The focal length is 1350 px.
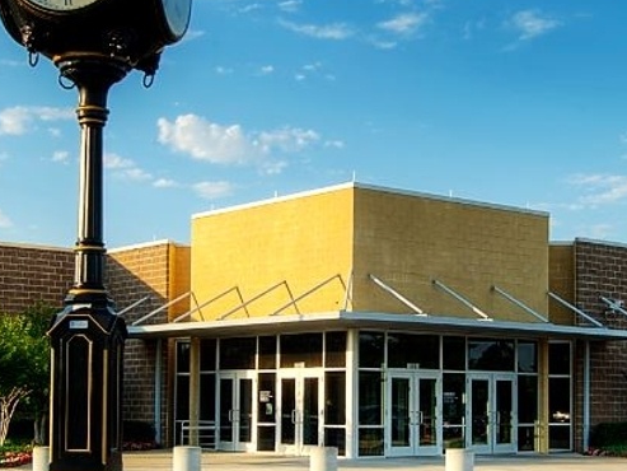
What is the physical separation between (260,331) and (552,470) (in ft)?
33.5

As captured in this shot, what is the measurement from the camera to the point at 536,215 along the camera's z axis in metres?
38.8

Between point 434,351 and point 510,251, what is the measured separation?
413 cm

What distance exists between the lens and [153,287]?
1672 inches

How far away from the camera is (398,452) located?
35011 millimetres

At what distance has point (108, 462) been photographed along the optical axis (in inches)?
378

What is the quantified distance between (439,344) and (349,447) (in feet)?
13.4

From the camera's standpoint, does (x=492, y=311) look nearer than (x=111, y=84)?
No

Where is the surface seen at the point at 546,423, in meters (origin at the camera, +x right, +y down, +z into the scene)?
(6.65, 5.36, 38.27)

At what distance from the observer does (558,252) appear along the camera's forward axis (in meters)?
40.3

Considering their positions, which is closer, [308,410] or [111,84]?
[111,84]

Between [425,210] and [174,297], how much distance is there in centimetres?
959

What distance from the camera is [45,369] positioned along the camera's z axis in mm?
34379

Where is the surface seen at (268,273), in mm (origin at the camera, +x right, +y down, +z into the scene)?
(-1214, 1032, 37149)

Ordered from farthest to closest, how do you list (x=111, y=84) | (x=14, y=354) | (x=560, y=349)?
1. (x=560, y=349)
2. (x=14, y=354)
3. (x=111, y=84)

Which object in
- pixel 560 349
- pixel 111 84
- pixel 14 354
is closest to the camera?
pixel 111 84

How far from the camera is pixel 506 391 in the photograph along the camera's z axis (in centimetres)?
3778

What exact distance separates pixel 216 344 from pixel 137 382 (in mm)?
3879

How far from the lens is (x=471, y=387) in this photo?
3689cm

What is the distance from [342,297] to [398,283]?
2.02 meters

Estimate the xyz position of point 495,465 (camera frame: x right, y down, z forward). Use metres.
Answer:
(4.34, 5.47, 32.00)

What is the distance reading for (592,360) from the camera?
39.8m

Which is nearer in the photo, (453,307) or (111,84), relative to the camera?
(111,84)
